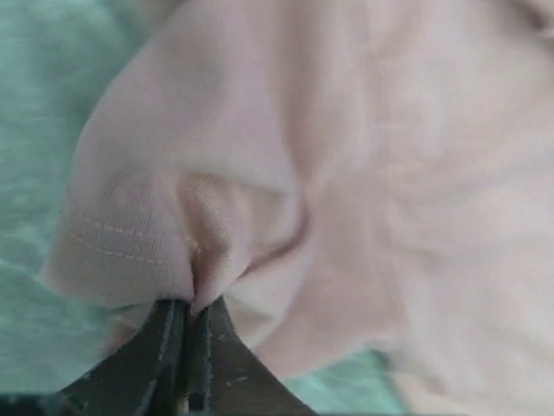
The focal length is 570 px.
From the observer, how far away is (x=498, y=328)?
277mm

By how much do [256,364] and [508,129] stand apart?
0.579ft

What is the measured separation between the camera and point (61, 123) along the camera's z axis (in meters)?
0.17

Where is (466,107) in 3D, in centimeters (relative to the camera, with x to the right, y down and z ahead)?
(7.0, -3.7, 22.0)

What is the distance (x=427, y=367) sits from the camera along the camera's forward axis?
0.887 feet

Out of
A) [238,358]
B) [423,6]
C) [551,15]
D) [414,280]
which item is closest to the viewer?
[238,358]

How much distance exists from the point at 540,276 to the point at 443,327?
52 millimetres

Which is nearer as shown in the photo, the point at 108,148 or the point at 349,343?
the point at 108,148

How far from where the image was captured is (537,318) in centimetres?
28.4

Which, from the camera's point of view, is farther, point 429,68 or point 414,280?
point 414,280

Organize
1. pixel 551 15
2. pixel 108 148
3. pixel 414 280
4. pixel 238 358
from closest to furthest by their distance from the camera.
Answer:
1. pixel 238 358
2. pixel 108 148
3. pixel 551 15
4. pixel 414 280

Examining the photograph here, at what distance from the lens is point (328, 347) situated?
0.23m

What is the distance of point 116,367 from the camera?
88mm

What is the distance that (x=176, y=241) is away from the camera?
137 mm

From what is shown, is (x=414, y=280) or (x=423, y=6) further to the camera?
(x=414, y=280)

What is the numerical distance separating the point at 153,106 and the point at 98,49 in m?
0.04

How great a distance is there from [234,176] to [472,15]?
11.6 centimetres

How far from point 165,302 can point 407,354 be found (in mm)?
165

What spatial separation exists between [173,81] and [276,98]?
0.06 meters

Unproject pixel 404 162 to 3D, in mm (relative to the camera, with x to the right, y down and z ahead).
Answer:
(48, -17, 220)

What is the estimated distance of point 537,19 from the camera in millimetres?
217

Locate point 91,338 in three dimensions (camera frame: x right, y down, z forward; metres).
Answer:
(-0.068, 0.048, 0.201)

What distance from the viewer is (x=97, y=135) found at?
132mm
